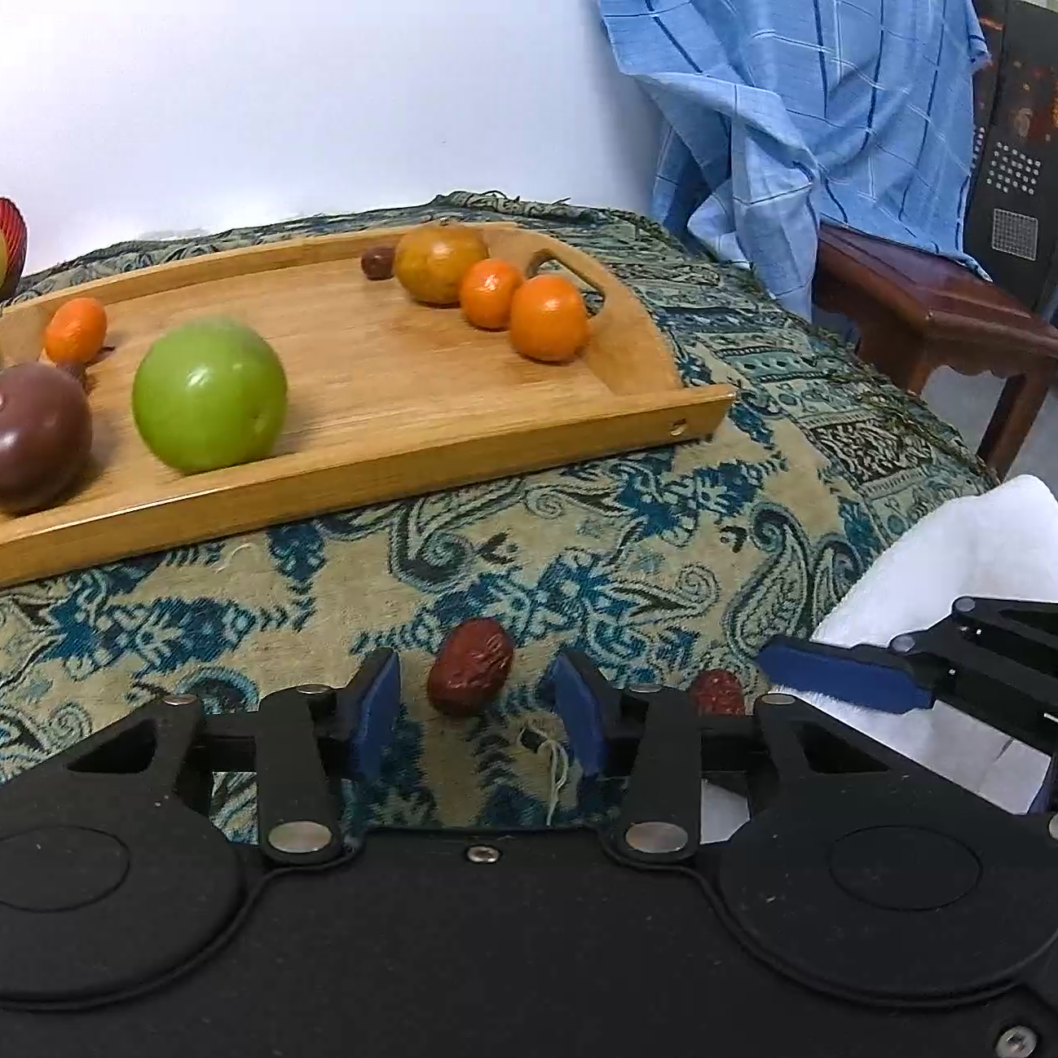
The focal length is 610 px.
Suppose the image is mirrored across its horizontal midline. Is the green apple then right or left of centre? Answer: left
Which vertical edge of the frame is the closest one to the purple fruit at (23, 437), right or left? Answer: left
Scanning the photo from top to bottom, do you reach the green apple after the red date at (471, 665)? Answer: no
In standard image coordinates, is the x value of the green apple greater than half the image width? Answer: no
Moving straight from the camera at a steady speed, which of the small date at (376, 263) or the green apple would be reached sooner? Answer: the green apple
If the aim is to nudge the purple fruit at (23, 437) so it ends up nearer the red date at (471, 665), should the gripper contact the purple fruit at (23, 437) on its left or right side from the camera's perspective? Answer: left
